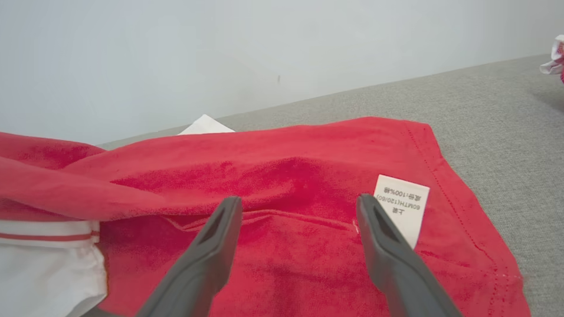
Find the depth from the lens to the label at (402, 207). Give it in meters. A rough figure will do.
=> 0.14 m
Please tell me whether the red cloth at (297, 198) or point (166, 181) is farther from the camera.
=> Point (166, 181)
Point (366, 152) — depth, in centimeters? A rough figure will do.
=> 22 cm
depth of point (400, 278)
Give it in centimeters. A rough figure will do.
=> 7 cm
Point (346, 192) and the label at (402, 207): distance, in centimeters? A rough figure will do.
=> 4 cm
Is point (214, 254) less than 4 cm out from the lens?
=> No
